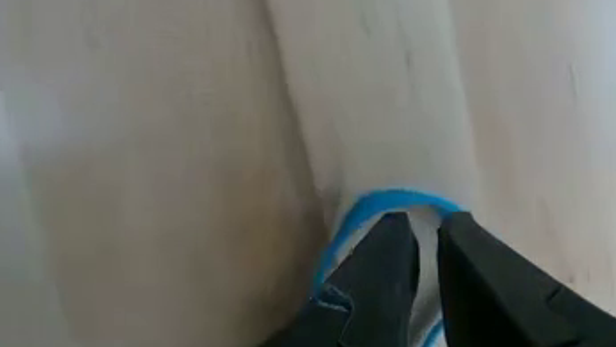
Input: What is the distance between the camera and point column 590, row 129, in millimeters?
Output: About 129 millimeters
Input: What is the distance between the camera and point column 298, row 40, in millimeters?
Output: About 116 millimeters
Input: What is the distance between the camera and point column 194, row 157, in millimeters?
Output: About 116 millimeters
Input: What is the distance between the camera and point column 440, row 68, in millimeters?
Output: About 121 millimeters
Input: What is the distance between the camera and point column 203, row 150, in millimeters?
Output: About 116 millimeters
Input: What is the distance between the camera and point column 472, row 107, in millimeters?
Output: About 123 millimeters
